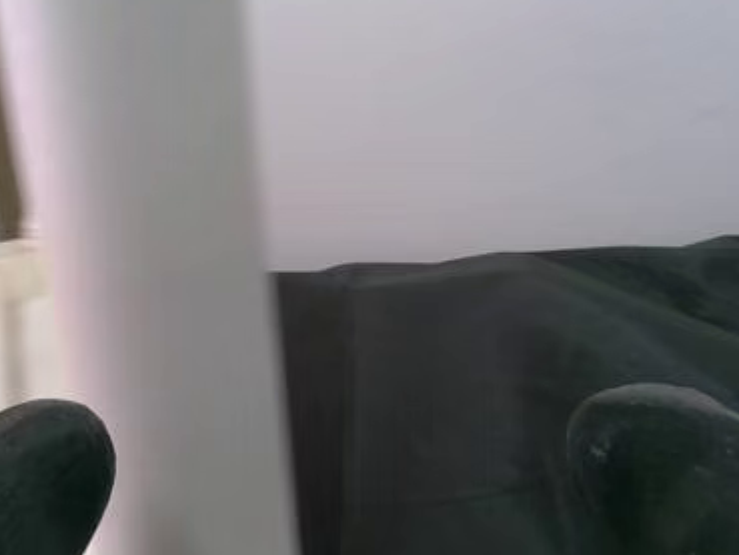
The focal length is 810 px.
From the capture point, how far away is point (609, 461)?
9.1cm

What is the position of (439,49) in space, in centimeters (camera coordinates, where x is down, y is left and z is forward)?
(-12.6, -3.7, 47.1)

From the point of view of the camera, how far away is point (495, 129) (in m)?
0.48

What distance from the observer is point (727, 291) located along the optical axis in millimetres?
419

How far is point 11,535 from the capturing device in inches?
2.66

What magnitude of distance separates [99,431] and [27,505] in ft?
0.08

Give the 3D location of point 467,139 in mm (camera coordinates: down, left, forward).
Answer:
(-79, -55, 484)

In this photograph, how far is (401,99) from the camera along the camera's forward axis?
1.571 feet

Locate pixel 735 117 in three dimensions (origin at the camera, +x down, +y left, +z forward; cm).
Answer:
(-9.0, -20.6, 49.5)

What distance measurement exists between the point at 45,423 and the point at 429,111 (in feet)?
1.36

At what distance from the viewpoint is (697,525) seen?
0.247 feet

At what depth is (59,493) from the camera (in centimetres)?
7.9

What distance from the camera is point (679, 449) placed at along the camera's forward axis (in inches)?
3.25

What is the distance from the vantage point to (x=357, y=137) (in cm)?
48.4

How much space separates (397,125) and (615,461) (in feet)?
1.33

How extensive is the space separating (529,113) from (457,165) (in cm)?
4.9
